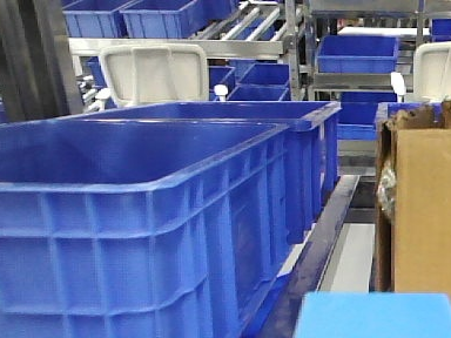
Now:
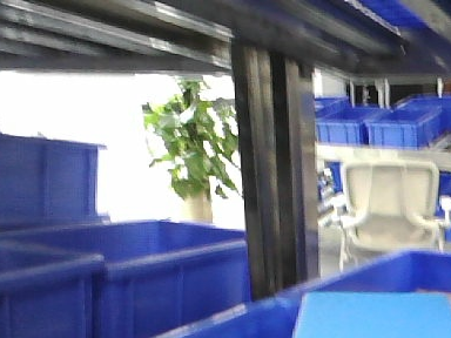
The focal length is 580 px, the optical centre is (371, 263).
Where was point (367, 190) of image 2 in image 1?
[132, 78]
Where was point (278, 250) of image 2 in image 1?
[36, 99]
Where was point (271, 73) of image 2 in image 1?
out of view
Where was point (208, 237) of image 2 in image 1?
out of view
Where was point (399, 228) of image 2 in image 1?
hidden
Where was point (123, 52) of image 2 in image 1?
out of view
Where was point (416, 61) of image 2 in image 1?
out of view
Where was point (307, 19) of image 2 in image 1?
out of view
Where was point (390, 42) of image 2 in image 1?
out of view
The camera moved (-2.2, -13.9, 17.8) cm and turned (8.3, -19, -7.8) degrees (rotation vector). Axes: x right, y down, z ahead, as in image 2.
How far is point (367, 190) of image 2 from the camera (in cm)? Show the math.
Match in image 1: (132, 78)
Lens distortion: small
Corrected for the turn = (132, 78) rotated by (-8.3, 19, 7.8) degrees = (359, 162)
Parallax in y = 162 - 190 = -28 px
Pixels from centre = 162 - 263 = -101 px
Depth = (focal length × move down - pixels from centre × move ahead) / parallax = (580 × (-13.9) - (-101) × 17.8) / (-28) = (-8062 - (-1797.8)) / (-28) = -6264.2 / (-28) = 223.7 cm
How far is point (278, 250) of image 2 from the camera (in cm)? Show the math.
Match in image 1: (36, 99)
Lens distortion: small
Corrected for the turn = (36, 99) rotated by (-8.3, 19, 7.8) degrees = (280, 175)
Parallax in y = 175 - 250 = -75 px
Pixels from centre = 175 - 263 = -88 px
Depth = (focal length × move down - pixels from centre × move ahead) / parallax = (580 × (-13.9) - (-88) × 17.8) / (-75) = (-8062 - (-1566.4)) / (-75) = -6495.6 / (-75) = 86.6 cm
